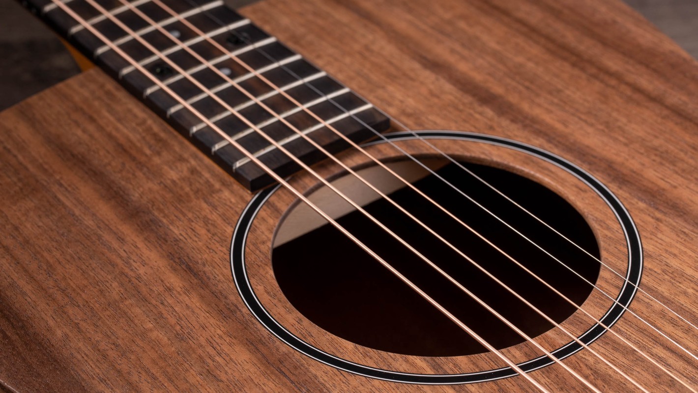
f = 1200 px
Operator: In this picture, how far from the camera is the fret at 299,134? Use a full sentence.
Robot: In this image, the depth of the fret at 299,134 is roughly 15.0 in.
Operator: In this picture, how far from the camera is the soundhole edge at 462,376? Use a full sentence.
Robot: In this image, the depth of the soundhole edge at 462,376 is roughly 12.6 in.
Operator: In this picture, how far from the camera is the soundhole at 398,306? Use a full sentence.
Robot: In this image, the depth of the soundhole at 398,306 is roughly 15.7 in.
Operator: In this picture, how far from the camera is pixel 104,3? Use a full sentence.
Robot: In this image, the depth of pixel 104,3 is roughly 17.0 in.
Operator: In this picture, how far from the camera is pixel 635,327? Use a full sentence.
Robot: In this image, the depth of pixel 635,327 is roughly 13.0 in.
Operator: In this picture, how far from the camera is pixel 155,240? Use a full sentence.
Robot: In this image, the depth of pixel 155,240 is roughly 13.9 in.
